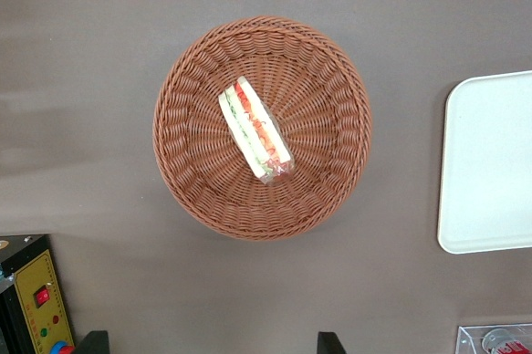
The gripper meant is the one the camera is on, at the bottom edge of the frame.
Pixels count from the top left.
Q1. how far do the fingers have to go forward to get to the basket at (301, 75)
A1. I'd say 35.9 cm.

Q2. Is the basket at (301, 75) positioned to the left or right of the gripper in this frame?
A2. Pretty sure it's right.

